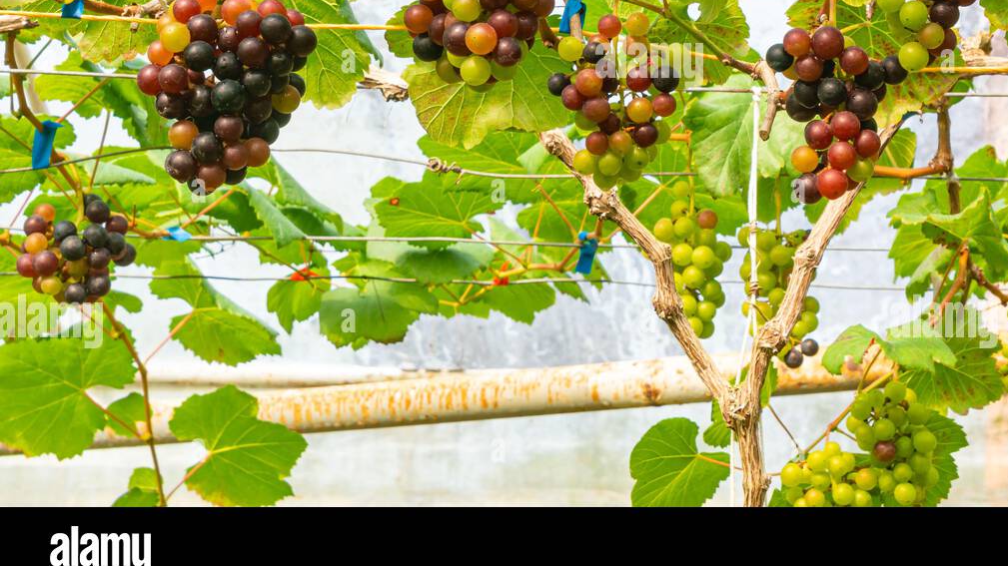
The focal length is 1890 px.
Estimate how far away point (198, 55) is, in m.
1.303
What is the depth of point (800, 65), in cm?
132.9
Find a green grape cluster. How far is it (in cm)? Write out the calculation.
Pixel: (878, 461)
Opposite edges: (791, 504), (933, 414)
Span in pixels = sqrt((933 - 791)**2 + (504 - 414)**2) = 168 px
Actual span ~ 16.0 cm
Distance = focal length * actual span / span in pixels = 1890 * 16.0 / 168 = 180.0 cm
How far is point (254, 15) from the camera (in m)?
1.310
